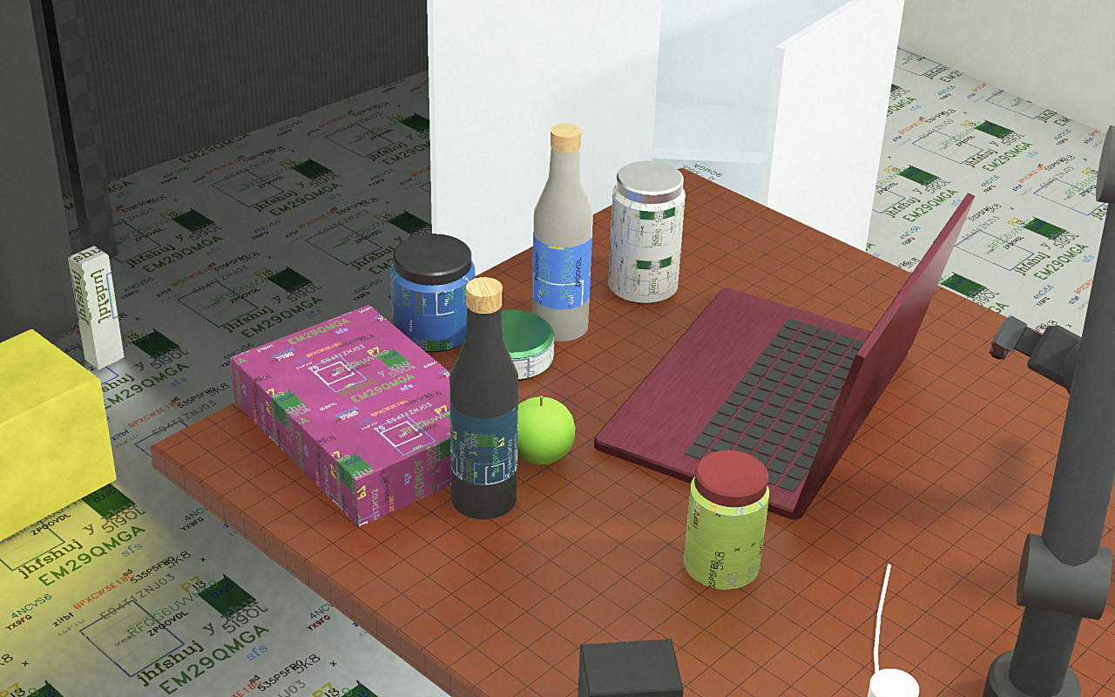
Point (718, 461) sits 1.4 m from the camera.
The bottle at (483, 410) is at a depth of 1.4 m.
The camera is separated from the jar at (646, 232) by 1.7 m.
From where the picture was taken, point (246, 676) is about 2.4 m away.
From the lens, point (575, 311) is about 1.7 m away.
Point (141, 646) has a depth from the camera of 2.5 m.
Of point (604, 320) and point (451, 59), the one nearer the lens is point (604, 320).
